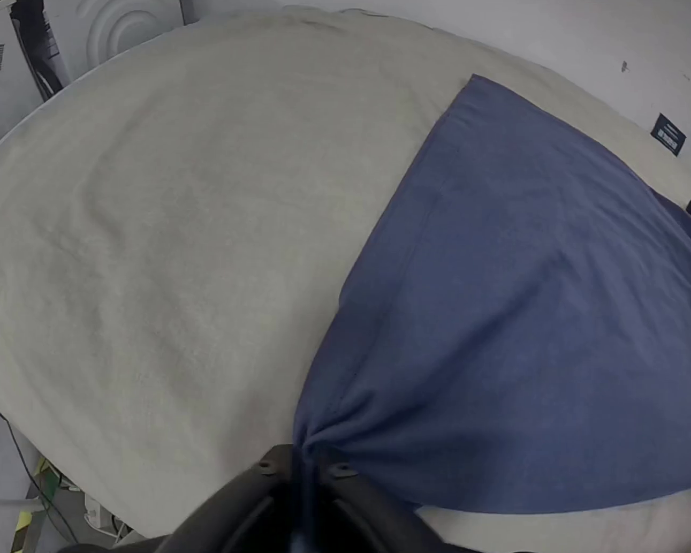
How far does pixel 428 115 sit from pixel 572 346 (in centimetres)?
22.5

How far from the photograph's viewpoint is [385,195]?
184 mm

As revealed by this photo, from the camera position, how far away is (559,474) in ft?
0.35

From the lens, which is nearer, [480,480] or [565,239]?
[480,480]

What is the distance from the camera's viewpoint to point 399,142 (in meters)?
0.22

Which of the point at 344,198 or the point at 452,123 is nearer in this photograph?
the point at 344,198

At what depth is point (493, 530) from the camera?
95 mm

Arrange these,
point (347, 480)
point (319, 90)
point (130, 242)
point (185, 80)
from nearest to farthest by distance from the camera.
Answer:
point (347, 480), point (130, 242), point (319, 90), point (185, 80)

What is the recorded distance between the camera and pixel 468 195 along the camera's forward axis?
19.0cm

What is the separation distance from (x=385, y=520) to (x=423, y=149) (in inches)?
8.90

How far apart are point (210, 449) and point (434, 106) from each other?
0.33m

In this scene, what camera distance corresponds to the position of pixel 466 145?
0.23 meters

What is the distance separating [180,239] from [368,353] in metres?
0.12

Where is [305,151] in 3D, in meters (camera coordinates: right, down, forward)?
(-0.026, -0.089, 0.204)

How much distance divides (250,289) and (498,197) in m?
0.17

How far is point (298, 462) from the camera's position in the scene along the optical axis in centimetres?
9.3

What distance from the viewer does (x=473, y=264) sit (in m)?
0.16

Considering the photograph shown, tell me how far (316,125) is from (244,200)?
0.10 meters

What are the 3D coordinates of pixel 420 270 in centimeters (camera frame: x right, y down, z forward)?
(3.8, -0.4, 15.3)

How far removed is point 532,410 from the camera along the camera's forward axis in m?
0.12

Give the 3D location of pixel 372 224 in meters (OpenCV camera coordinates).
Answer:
(0.015, -0.029, 0.169)

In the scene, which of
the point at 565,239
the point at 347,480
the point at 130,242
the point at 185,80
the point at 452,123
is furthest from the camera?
the point at 185,80
